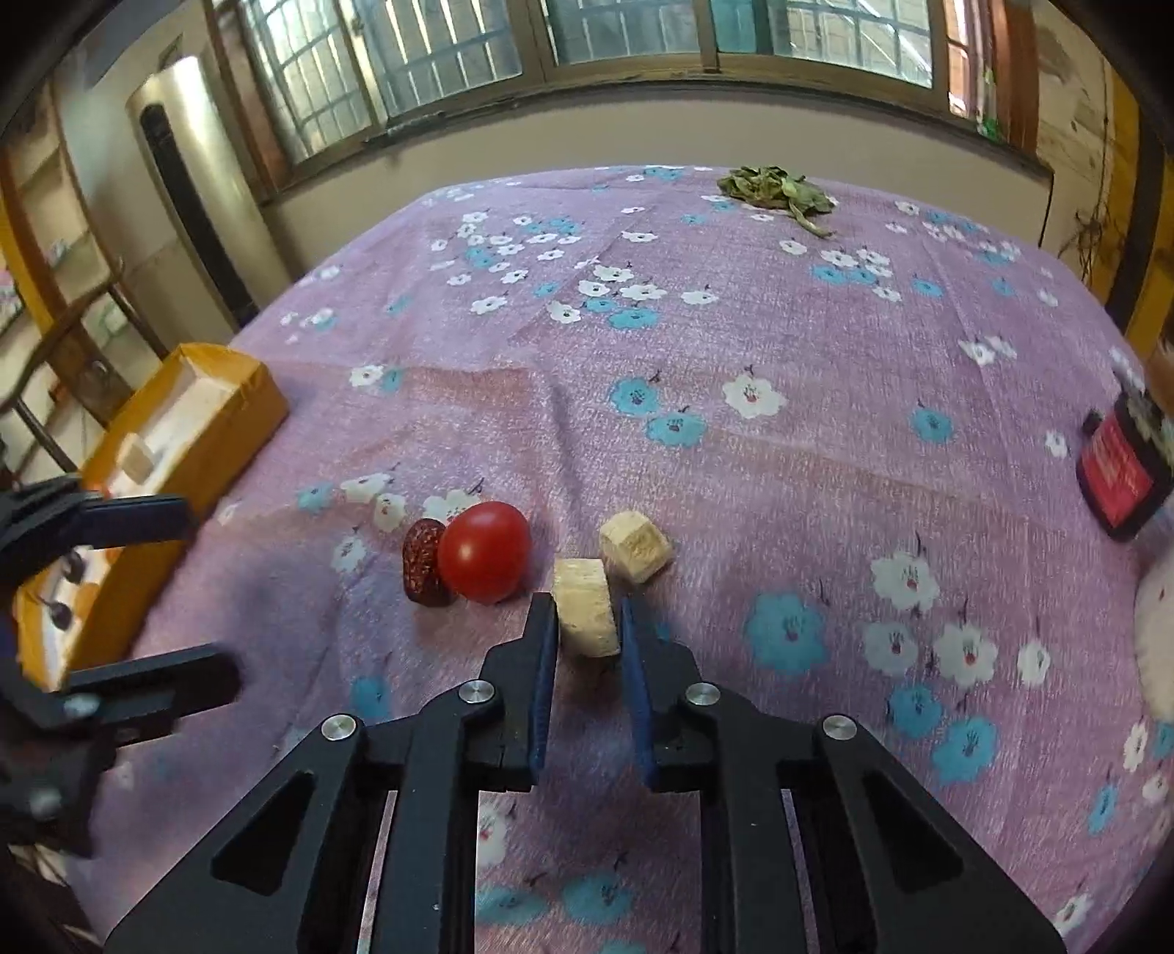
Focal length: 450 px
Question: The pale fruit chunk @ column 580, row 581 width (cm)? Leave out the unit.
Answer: 1.4

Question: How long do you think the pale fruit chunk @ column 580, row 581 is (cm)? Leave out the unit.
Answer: 2.7

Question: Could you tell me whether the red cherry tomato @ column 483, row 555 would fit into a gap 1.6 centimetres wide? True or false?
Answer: false

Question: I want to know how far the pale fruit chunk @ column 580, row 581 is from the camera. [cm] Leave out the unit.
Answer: 11.6

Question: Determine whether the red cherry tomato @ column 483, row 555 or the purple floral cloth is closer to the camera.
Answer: red cherry tomato

